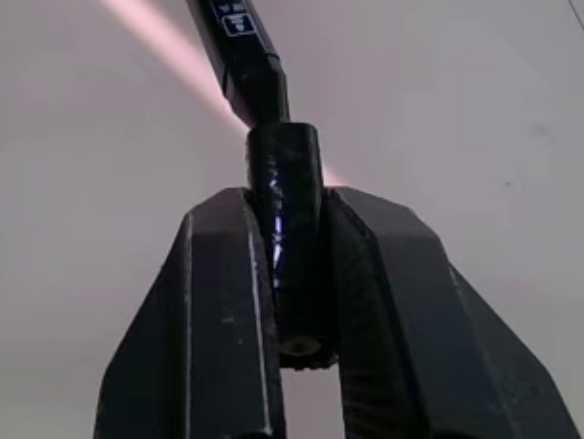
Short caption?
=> Black gripper with dark cylindrical object
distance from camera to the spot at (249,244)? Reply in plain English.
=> The spot at (249,244) sits about 8.1 centimetres away.
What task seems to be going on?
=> Gripping a small object
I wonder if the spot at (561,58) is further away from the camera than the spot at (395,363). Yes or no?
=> Yes.
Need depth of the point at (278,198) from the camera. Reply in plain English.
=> Roughly 10.3 centimetres.
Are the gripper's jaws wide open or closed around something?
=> They are closed around a dark cylindrical object.
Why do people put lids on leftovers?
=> Lids help keep food fresh and stop it from spilling.
